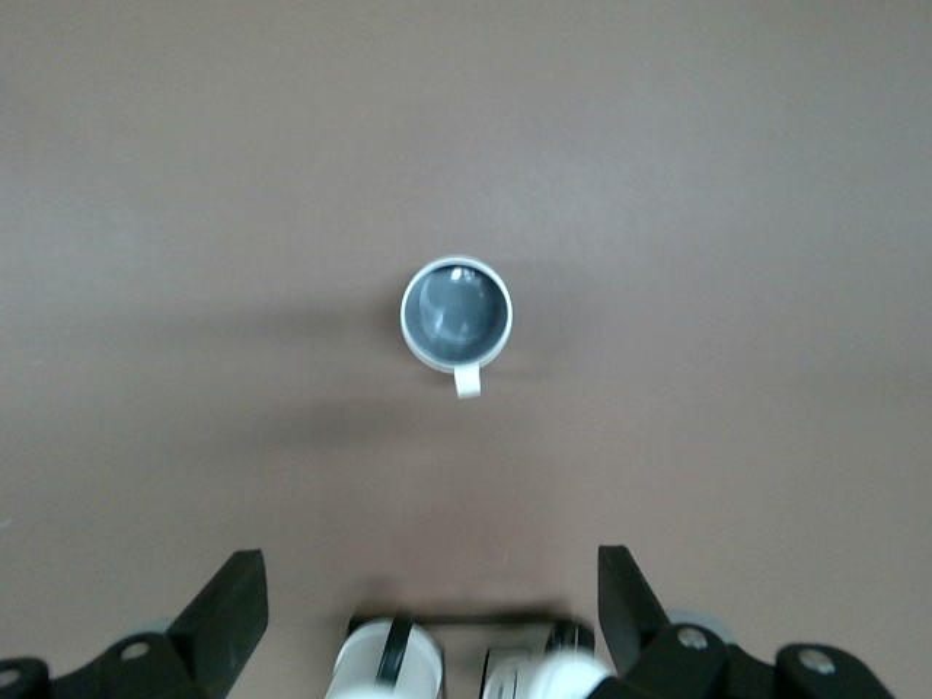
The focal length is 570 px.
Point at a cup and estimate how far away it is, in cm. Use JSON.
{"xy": [457, 312], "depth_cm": 48.1}
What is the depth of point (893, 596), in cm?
55.1
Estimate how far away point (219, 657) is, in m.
0.122
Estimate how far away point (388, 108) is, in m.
0.482
